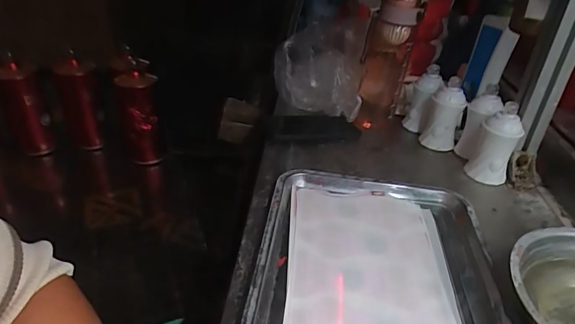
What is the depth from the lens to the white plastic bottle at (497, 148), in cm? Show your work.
Edges: (515, 101), (480, 183)
True span across the line of sight ~ 13.2 cm
Span in the image = sqrt((515 - 480)**2 + (183 - 101)**2) = 89 px
Focal length ~ 400 px
Distance = focal length * true span / span in the image = 400 * 13.2 / 89 = 59.3 cm
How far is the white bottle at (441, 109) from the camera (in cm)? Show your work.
Edges: (457, 77), (433, 150)
True span across the line of sight ~ 13.2 cm
Span in the image = sqrt((457 - 433)**2 + (150 - 77)**2) = 77 px
Distance = focal length * true span / span in the image = 400 * 13.2 / 77 = 68.6 cm
